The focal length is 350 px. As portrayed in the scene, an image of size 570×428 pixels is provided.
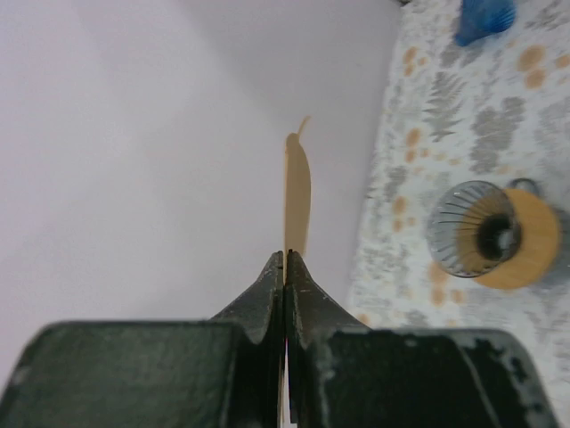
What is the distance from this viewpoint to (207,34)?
26.57 inches

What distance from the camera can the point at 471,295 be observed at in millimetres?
536

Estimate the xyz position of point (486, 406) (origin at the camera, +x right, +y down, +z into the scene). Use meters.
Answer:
(0.017, 0.016, 0.029)

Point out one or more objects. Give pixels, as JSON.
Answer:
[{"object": "flat brown coffee filter", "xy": [297, 192]}]

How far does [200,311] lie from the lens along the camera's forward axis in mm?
668

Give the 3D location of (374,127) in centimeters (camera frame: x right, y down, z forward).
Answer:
(20.5, -21.2, 85.0)

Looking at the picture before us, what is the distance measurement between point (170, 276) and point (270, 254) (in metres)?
0.202

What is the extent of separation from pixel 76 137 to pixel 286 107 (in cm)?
40.3

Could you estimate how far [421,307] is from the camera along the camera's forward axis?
0.616 meters

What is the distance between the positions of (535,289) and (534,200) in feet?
0.485

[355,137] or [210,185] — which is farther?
[355,137]

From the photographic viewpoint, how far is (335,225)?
0.801 metres

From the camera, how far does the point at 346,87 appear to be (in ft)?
2.677

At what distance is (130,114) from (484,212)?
581mm

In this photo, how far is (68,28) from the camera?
573 mm

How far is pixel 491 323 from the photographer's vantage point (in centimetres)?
50.1

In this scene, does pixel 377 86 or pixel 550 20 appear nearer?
pixel 550 20

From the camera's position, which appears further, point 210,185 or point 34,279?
point 210,185
